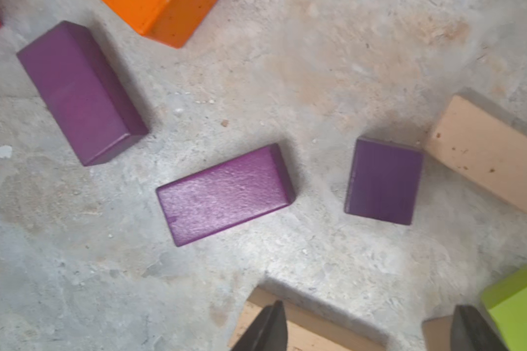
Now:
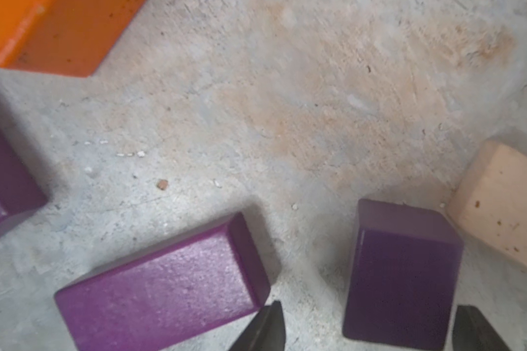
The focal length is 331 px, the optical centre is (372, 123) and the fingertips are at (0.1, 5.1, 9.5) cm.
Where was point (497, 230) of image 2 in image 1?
[452, 154]
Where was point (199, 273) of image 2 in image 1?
[249, 180]
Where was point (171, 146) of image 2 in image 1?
[232, 97]
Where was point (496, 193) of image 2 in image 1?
[451, 128]
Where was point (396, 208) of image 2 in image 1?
[384, 141]
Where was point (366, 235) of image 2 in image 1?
[359, 145]
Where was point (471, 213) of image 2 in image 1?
[434, 141]
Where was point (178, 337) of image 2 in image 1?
[234, 223]
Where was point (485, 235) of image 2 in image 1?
[444, 157]
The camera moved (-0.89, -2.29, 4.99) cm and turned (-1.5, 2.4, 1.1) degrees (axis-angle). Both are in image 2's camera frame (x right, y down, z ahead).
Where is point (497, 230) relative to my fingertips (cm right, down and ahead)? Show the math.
Match in image 1: (452, 154)
Lens distortion: small
With the camera's turn undone = (452, 154) rotated by (1.5, -2.4, -1.1) degrees = (438, 144)
Shift in y = 144 − 230 = -86 px
Pixels from centre = 144 − 123 = 21 px
Depth = (focal length × move down − pixels from centre × move ahead) ÷ shift = (331 × (-2.29) − 21 × 4.99) ÷ (-86) = (-757.99 − 104.79) ÷ (-86) = -862.78 ÷ (-86) = 10.0 cm
Right of the camera ≈ 3.8 cm
Down from the camera ≈ 3.0 cm
Offset = (right, down, depth) − fingertips = (3.8, 3.0, 10.0) − (0.1, 5.1, 9.5) = (3.7, -2.1, 0.5) cm
Would closing now pinch that exact spot? maybe
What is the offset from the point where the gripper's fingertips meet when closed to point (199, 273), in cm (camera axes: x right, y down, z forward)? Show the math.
Match in image 1: (249, 180)
Lens distortion: small
With the camera's turn undone = (249, 180) rotated by (1.5, -2.4, -1.1) degrees = (235, 174)
Shift in y = 174 − 273 = -99 px
Pixels from centre = 174 − 123 = 51 px
Depth = (focal length × move down − pixels from centre × move ahead) ÷ shift = (331 × (-2.29) − 51 × 4.99) ÷ (-99) = (-757.99 − 254.49) ÷ (-99) = -1012.48 ÷ (-99) = 10.2 cm
Right of the camera ≈ -5.3 cm
Down from the camera ≈ 4.3 cm
Offset = (right, down, depth) − fingertips = (-5.3, 4.3, 10.2) − (0.1, 5.1, 9.5) = (-5.4, -0.8, 0.7) cm
Would closing now pinch that exact spot? no
